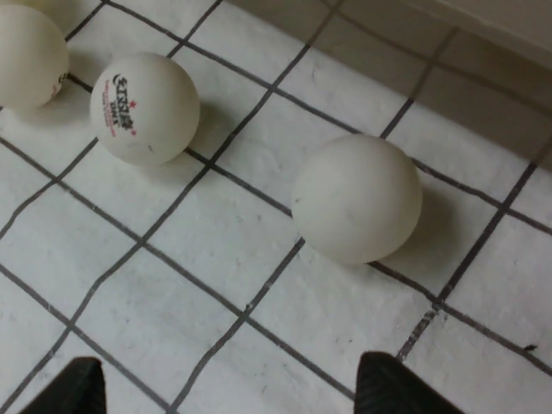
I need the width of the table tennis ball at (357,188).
3.8cm
